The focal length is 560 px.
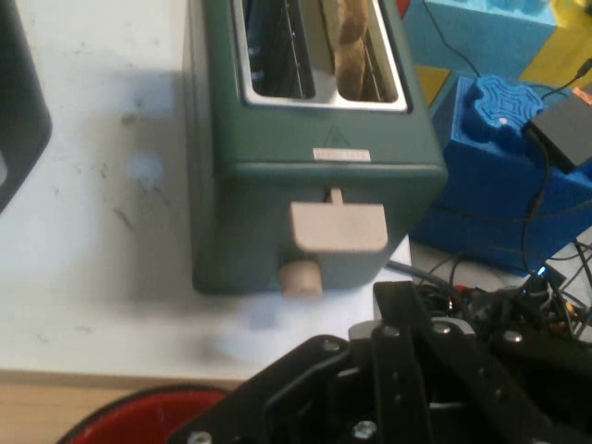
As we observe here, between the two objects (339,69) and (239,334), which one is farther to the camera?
(239,334)

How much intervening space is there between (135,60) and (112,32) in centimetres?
3.7

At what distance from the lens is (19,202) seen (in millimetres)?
408

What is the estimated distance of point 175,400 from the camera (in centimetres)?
31.2

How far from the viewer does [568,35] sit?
1.23 m

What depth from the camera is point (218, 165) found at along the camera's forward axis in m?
0.28

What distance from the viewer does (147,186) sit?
0.44m

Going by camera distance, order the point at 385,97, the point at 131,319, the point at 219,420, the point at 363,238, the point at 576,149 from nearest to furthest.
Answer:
the point at 219,420
the point at 363,238
the point at 385,97
the point at 131,319
the point at 576,149

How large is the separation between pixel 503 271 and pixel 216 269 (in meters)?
0.98

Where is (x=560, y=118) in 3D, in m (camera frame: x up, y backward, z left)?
(0.171, -0.940, -0.438)

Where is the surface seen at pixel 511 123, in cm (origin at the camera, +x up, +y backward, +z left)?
(16.3, -93.8, -35.8)

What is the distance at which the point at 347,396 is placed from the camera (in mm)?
133

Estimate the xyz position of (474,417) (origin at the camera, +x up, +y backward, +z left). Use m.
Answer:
(-0.038, -0.110, -0.035)

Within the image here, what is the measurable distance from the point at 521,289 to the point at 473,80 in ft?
1.47

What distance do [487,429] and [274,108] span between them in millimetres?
221

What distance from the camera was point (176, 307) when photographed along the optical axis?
15.55 inches

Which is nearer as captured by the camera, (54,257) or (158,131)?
(54,257)

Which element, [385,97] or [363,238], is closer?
[363,238]

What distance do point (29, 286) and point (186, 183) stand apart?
136mm

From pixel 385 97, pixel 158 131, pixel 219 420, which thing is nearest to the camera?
pixel 219 420

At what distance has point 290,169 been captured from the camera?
281mm

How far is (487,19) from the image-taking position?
1169mm

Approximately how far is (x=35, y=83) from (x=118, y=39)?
0.13 m
